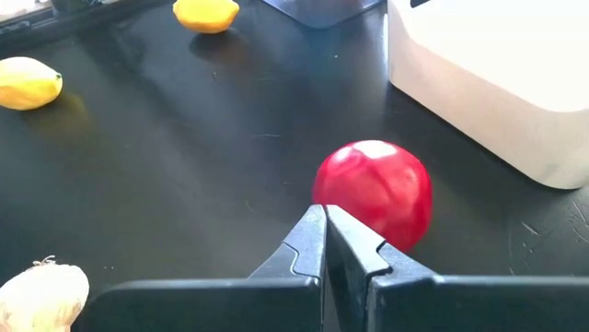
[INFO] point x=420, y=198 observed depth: 15.6 centimetres
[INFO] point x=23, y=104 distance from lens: 30.9 centimetres
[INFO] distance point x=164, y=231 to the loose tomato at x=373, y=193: 15.3 centimetres
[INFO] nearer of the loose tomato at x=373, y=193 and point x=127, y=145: The loose tomato at x=373, y=193
